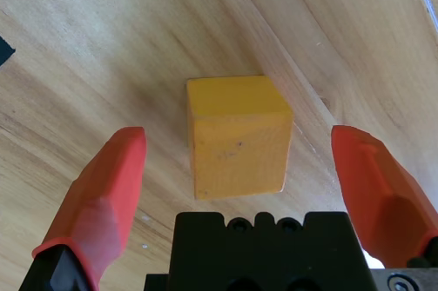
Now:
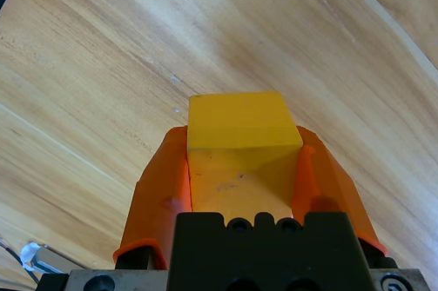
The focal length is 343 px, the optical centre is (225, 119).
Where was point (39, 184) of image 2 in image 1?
out of view
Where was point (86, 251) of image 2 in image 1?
out of view
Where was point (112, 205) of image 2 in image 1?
out of view
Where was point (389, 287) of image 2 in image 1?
on the gripper
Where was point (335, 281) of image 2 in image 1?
on the gripper
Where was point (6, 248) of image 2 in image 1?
out of view
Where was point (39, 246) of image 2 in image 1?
out of view
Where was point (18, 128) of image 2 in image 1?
out of view
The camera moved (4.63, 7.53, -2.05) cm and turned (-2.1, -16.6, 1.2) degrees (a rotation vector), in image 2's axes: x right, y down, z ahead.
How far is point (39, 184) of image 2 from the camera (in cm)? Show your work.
In image 1: out of view, so can't triangulate
Depth ≈ 27.4 cm
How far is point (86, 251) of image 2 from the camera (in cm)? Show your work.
In image 1: out of view, so can't triangulate
Depth ≈ 31.4 cm
